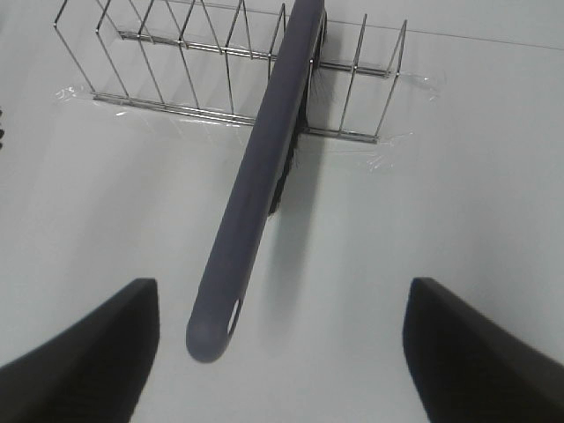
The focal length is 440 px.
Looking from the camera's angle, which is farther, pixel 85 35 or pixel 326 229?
pixel 85 35

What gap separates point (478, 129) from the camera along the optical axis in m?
0.45

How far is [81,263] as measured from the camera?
0.40m

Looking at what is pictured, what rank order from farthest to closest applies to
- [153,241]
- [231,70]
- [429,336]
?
[231,70]
[153,241]
[429,336]

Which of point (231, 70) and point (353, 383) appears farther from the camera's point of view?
point (231, 70)

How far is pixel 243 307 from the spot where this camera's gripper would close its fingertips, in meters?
0.28

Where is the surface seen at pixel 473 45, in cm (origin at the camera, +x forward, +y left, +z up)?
(48.7, -20.9, 16.5)

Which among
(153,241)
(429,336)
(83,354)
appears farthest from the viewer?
(153,241)

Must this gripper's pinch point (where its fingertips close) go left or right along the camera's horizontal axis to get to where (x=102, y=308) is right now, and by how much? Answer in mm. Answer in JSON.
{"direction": "left", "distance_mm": 39}

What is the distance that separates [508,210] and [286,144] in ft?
0.79

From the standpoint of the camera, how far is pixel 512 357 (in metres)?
0.08

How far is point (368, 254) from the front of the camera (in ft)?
1.34

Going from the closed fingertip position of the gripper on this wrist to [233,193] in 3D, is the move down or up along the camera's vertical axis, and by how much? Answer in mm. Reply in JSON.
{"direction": "up", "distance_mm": 33}

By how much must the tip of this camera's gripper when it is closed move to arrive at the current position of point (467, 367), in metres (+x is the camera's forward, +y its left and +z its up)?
(-0.033, -0.036, -0.003)

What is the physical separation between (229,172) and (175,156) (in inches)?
2.23

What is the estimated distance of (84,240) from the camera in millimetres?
410

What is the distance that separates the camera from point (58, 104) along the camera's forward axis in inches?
18.00

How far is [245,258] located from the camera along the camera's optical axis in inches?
10.93

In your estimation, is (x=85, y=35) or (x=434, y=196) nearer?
(x=434, y=196)

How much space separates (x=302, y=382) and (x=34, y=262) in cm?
26.2

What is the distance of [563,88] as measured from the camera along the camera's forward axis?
0.47 metres

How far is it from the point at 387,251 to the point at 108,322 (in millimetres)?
347

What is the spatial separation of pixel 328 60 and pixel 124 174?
244 mm

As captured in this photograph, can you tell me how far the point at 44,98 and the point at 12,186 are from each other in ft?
0.32

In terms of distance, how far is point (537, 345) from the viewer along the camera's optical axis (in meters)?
0.38

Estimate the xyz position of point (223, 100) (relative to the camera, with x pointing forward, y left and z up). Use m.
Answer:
(0.462, 0.062, 0.101)

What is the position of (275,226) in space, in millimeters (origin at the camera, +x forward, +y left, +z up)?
(416, 6, -29)
